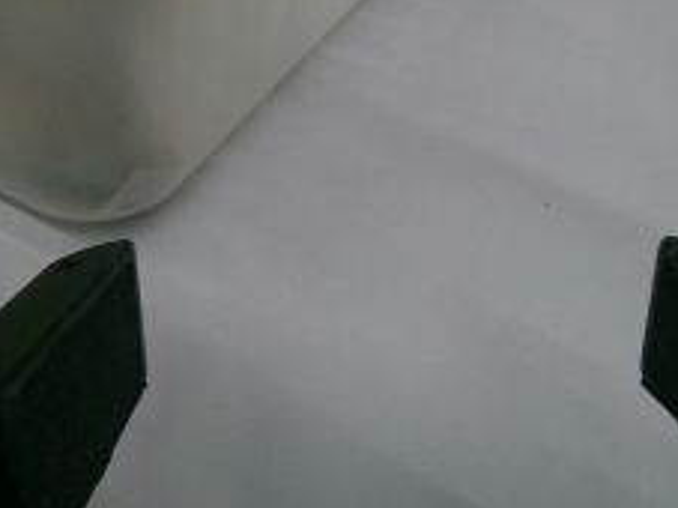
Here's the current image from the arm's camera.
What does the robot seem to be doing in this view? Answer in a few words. Hovering over a mostly bare surface
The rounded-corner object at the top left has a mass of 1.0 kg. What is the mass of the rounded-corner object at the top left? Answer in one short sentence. Its mass is 1.0 kg.
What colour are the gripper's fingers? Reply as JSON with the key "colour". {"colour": "black"}
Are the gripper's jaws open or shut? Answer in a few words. Open, spread wide apart
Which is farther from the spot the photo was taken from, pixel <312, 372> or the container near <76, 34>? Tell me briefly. Pixel <312, 372>.
